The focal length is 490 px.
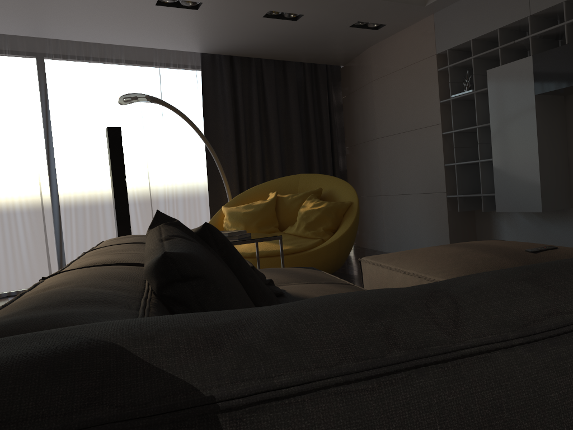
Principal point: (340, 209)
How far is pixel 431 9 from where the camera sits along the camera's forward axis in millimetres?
4833

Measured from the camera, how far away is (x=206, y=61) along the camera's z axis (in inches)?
230

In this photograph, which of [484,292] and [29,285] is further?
[29,285]

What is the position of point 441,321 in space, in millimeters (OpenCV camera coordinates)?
(105, 116, 512)

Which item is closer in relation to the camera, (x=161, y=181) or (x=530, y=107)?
(x=530, y=107)

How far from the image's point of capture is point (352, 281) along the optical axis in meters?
4.32

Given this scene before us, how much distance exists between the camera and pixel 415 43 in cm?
523

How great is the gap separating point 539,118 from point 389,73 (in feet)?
6.90

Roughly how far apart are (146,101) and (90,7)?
853mm

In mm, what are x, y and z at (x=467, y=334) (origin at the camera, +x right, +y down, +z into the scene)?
(126, 124, 490)

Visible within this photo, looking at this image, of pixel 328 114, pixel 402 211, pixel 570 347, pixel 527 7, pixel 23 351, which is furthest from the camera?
pixel 328 114

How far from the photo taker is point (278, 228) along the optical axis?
15.1 ft

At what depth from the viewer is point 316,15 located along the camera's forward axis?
4748mm

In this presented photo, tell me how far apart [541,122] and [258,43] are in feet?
10.3

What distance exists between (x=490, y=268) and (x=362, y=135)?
4.33 m

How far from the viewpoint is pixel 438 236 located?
519 centimetres

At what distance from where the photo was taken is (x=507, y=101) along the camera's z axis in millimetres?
4259

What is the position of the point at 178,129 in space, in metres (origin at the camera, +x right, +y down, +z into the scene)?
(-1.95, -0.97, 5.94)

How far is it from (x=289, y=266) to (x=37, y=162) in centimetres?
313

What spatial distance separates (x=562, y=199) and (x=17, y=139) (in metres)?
5.30

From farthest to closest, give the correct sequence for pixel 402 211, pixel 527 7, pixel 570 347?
pixel 402 211
pixel 527 7
pixel 570 347

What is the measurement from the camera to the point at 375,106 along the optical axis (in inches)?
235

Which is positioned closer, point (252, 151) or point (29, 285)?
point (29, 285)
